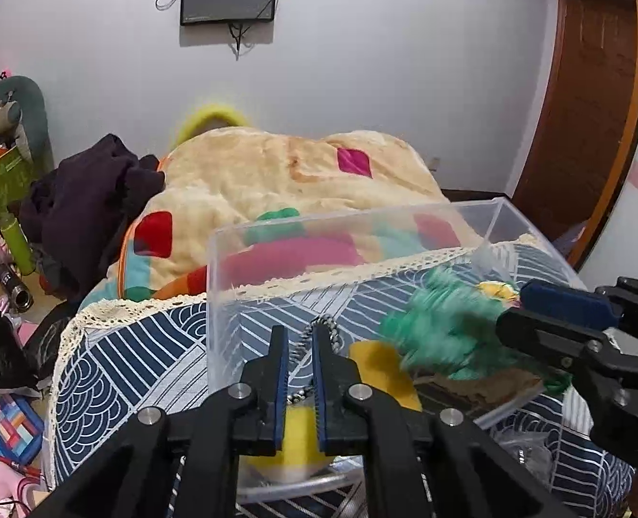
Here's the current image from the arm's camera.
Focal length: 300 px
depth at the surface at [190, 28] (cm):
89.2
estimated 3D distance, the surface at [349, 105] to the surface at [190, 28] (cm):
87.1
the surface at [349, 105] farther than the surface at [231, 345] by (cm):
119.0
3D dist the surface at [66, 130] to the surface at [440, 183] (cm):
225.2
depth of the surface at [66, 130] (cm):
94.4
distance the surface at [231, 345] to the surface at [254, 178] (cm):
47.7
